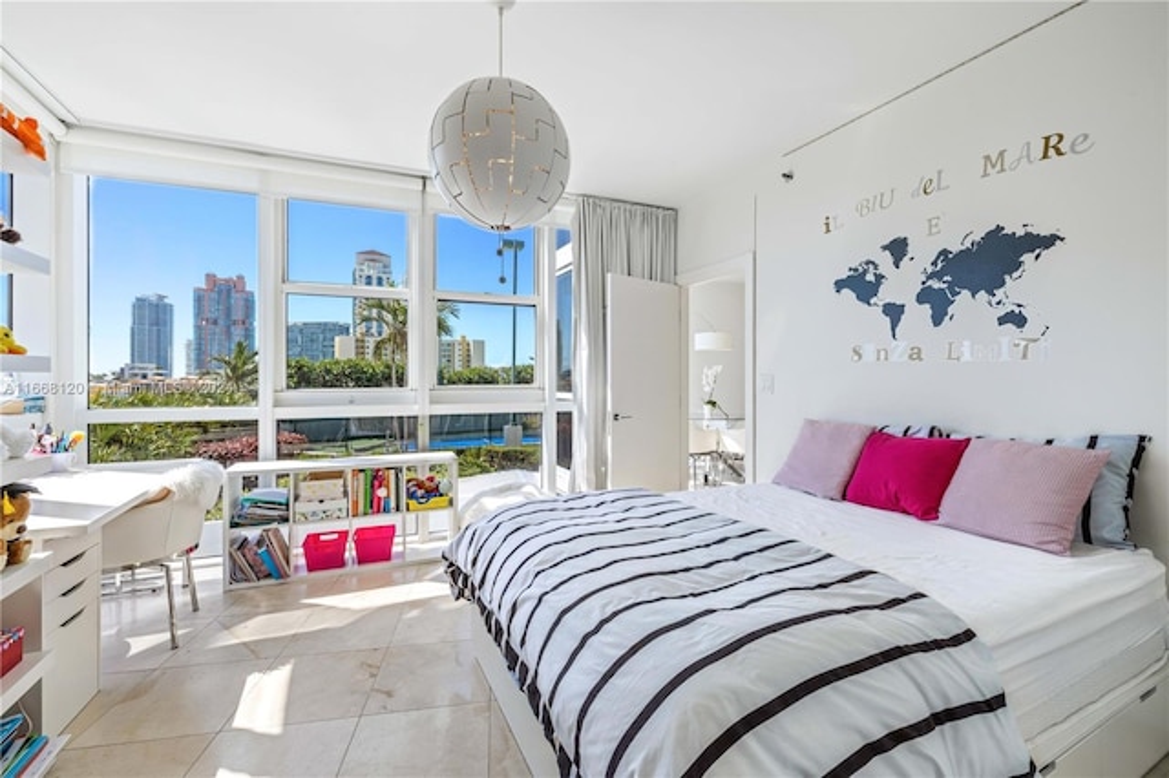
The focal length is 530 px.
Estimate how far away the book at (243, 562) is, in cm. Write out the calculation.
Edges: (235, 536), (245, 583)
True size: about 28.2 cm
Apparent size = sqrt((245 - 235)^2 + (583 - 536)^2) = 48 px
Distance = focal length * true size / apparent size = 530 * 28.2 / 48 = 311.4 cm
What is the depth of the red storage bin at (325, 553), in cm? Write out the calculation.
Edges: (302, 548), (347, 548)
True size: about 28.2 cm
Apparent size = 347 - 302 = 45 px
Distance = focal length * true size / apparent size = 530 * 28.2 / 45 = 332.1 cm
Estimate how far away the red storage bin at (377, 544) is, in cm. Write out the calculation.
Edges: (353, 542), (394, 542)
True size: about 27.2 cm
Apparent size = 394 - 353 = 41 px
Distance = focal length * true size / apparent size = 530 * 27.2 / 41 = 351.6 cm
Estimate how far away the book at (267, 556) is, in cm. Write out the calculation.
Edges: (258, 537), (277, 578)
True size: about 27.1 cm
Apparent size = sqrt((277 - 258)^2 + (578 - 537)^2) = 45 px
Distance = focal length * true size / apparent size = 530 * 27.1 / 45 = 319.2 cm
